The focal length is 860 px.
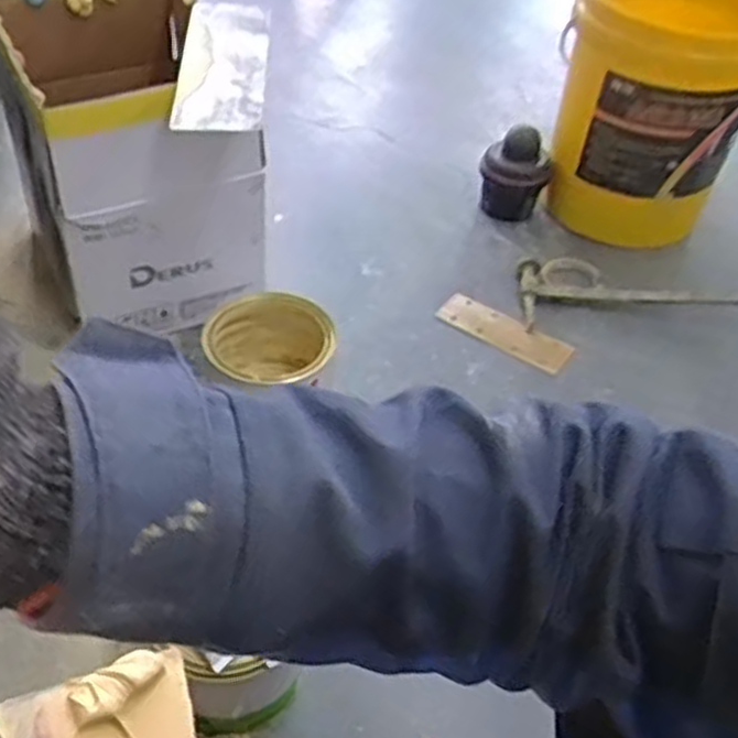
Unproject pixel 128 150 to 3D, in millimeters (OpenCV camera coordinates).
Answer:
(-285, -258, 1011)

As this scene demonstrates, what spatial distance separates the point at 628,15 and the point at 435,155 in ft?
1.756

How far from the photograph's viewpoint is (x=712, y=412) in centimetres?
124.7

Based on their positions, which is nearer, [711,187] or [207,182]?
[207,182]

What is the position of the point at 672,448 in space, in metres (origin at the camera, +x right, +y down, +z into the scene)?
(0.104, 0.028, 0.308)

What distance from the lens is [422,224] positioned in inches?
58.78

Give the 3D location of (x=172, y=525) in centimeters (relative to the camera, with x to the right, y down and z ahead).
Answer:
(-5.4, 4.3, 23.0)

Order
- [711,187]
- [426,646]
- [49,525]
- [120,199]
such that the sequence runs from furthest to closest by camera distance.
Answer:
[711,187]
[120,199]
[426,646]
[49,525]

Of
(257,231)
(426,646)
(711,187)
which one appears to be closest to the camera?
(426,646)

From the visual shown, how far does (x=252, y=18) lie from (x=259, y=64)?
0.143 meters

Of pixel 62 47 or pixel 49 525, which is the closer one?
pixel 49 525

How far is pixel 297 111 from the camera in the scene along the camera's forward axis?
68.47 inches

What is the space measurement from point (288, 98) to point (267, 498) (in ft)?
5.309

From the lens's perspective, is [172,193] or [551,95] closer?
[172,193]

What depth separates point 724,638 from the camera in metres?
0.276

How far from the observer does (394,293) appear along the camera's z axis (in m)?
1.340

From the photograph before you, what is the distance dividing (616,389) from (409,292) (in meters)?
0.334

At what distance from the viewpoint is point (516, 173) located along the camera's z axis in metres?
1.476

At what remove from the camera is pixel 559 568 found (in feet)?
0.969

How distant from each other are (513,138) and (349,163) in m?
0.354

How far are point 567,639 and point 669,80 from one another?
1141 millimetres

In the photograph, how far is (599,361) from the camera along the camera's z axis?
50.49 inches

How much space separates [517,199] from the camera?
1.490 metres
